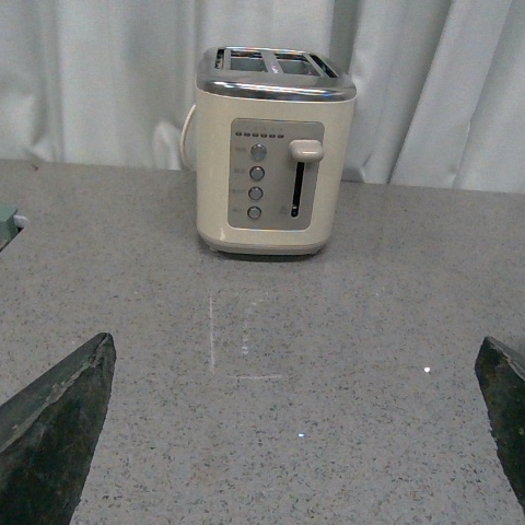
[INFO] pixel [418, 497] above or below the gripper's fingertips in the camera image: Below.
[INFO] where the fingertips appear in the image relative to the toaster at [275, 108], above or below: Below.
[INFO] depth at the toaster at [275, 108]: 391mm.
